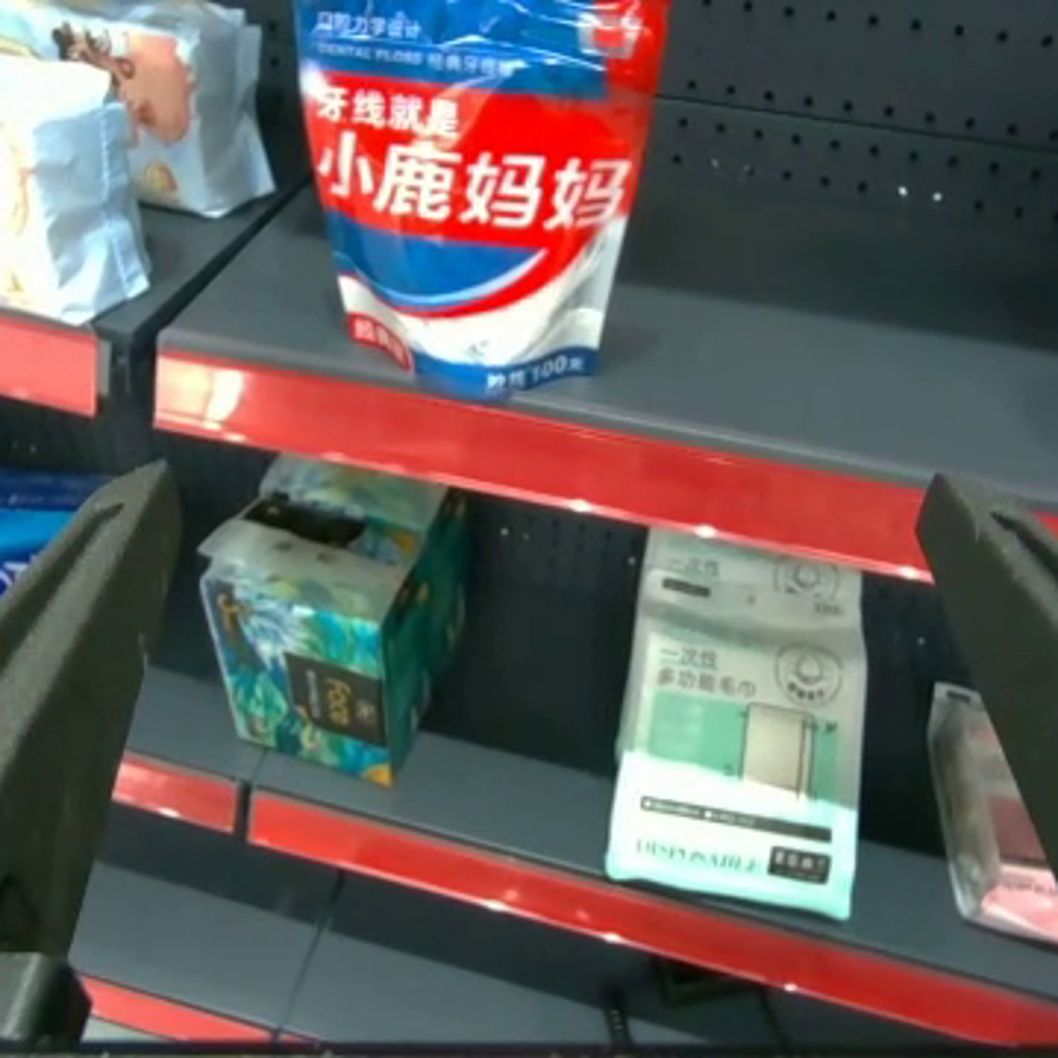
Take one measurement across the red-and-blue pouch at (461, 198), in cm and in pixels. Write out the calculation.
Actual span ≈ 13.2 cm
Endpoints: (321, 198), (633, 198)
Span in the image = 633 - 321 = 312 px
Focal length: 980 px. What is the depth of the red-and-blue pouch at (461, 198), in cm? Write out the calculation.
Distance from the camera = focal length × actual span / span in the image = 980 × 13.2 / 312 = 41.5 cm
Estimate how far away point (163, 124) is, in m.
0.522
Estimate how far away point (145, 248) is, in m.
0.525
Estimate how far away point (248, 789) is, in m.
0.715
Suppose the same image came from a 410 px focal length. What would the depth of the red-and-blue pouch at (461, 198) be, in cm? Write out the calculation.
Distance from the camera = focal length × actual span / span in the image = 410 × 13.2 / 312 = 17.3 cm
